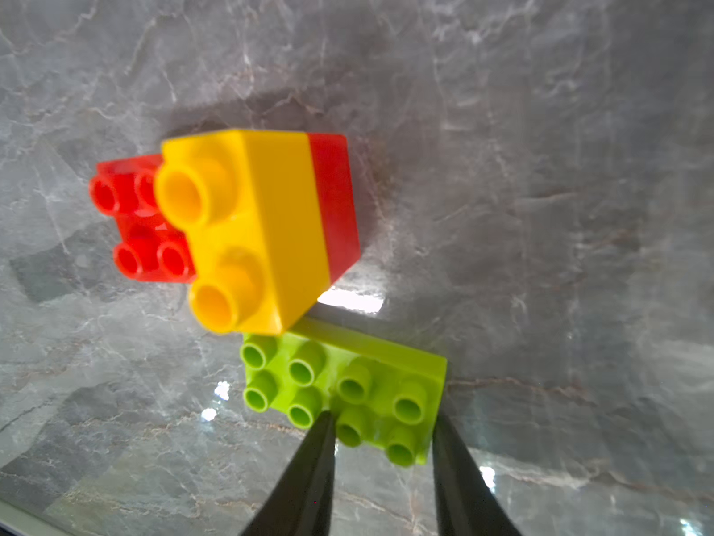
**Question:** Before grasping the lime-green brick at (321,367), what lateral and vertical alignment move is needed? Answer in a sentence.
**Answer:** Move 0.018 metres left and 0.021 metres up.

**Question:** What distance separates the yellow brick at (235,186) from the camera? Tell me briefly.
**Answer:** Close to 0.045 metres.

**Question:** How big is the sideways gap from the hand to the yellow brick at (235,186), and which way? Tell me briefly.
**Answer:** Maybe 0.022 metres left.

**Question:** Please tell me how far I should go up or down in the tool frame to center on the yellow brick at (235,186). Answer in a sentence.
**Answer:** The yellow brick at (235,186) is 0.077 metres up.

